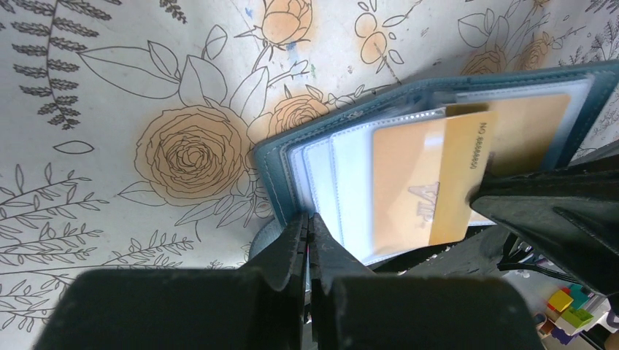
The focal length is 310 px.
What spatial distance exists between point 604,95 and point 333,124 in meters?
0.114

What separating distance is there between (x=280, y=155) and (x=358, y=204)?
49 millimetres

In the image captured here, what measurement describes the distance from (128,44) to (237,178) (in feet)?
0.192

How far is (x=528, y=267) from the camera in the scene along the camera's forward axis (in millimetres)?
340

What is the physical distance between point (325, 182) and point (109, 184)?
81 millimetres

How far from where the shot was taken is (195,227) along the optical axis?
0.426ft

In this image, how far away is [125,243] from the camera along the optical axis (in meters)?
0.118

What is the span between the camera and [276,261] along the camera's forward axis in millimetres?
85

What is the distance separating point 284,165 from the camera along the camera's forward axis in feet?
0.421

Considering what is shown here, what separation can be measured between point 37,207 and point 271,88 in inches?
3.30

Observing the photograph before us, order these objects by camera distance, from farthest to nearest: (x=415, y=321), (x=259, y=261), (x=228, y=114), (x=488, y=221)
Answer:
(x=488, y=221) → (x=228, y=114) → (x=259, y=261) → (x=415, y=321)

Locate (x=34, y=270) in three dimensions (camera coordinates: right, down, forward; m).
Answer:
(-0.095, 0.032, 0.107)

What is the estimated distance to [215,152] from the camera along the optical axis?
116 mm

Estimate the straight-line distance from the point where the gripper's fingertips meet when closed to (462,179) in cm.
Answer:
7.7

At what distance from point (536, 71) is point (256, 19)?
11.8cm

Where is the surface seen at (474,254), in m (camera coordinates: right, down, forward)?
(0.154, 0.072, 0.294)

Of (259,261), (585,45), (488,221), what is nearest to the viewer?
(259,261)

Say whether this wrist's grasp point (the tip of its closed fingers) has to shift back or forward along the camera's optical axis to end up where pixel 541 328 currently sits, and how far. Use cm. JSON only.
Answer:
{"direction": "forward", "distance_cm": 53.9}

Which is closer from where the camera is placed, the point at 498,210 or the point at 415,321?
the point at 415,321

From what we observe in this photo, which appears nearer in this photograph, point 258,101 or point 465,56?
point 258,101

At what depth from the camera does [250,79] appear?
0.108 meters

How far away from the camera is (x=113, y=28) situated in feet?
0.271

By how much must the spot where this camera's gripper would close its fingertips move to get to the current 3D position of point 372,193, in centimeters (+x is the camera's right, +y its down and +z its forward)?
(3.2, -1.1, 0.0)

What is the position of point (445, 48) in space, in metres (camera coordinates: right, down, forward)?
(0.061, -0.059, 0.142)

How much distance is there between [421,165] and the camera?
0.469 ft

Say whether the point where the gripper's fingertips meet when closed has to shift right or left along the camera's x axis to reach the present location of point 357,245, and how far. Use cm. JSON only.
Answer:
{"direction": "right", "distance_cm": 2.7}

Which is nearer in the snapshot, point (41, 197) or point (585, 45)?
point (41, 197)
